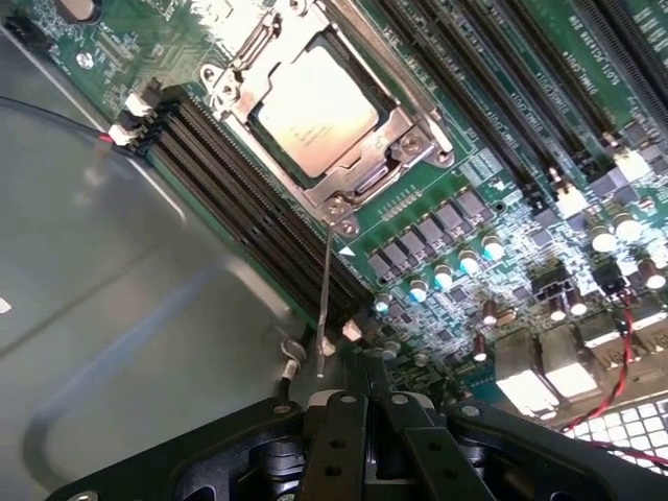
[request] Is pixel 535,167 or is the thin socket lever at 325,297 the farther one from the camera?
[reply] the thin socket lever at 325,297
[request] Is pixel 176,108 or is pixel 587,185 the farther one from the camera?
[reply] pixel 176,108
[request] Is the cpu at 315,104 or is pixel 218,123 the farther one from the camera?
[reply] pixel 218,123
